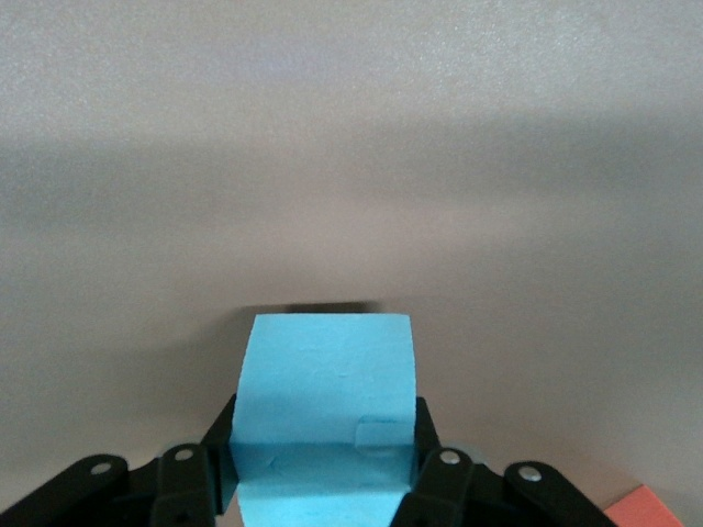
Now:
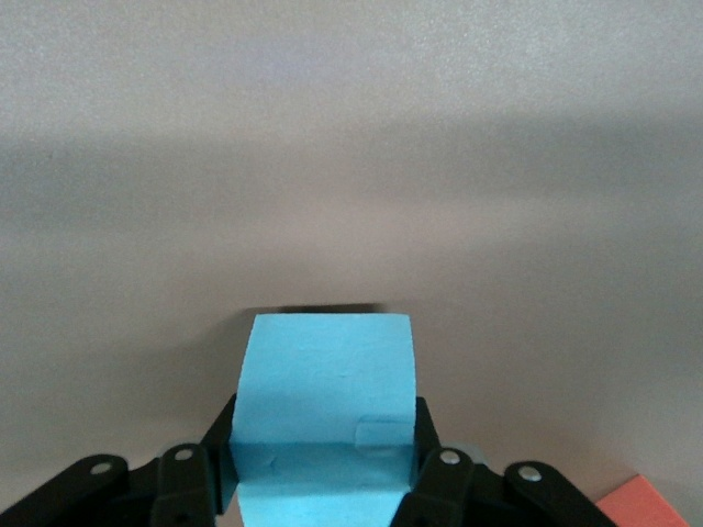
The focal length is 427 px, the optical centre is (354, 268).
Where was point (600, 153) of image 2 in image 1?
[604, 184]
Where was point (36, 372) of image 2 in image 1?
[72, 394]
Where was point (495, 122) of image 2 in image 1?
[507, 157]
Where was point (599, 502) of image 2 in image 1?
[605, 511]
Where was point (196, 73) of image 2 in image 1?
[228, 116]
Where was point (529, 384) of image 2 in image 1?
[538, 400]
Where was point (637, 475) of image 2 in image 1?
[641, 485]
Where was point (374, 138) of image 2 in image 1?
[393, 174]
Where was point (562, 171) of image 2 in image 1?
[569, 202]
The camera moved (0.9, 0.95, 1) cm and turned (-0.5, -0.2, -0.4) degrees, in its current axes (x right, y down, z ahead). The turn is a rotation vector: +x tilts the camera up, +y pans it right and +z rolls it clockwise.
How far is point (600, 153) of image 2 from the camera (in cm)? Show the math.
Match in image 1: (604, 184)
Lens distortion: small
Corrected for the turn = (604, 184) rotated by (0.5, 0.2, 0.4) degrees = (607, 182)
Disparity in y = 182 − 153 = 29 px
Pixels from centre = 182 − 268 = -86 px
Depth = (focal length × move down − pixels from centre × move ahead) ÷ disparity = (427 × 0.95 − (-86) × 1) ÷ 29 = (405.65 − (-86)) ÷ 29 = 491.65 ÷ 29 = 17.0 cm
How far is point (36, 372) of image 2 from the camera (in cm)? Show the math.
Match in image 1: (72, 394)
Lens distortion: small
Corrected for the turn = (72, 394) rotated by (0.5, 0.2, 0.4) degrees = (74, 388)
Disparity in x = 74 − 36 = 38 px
Pixels from centre = 74 − 354 = -280 px
Depth = (focal length × move right − pixels from centre × move ahead) ÷ disparity = (427 × 0.9 − (-280) × 1) ÷ 38 = (384.3 − (-280)) ÷ 38 = 664.3 ÷ 38 = 17.5 cm
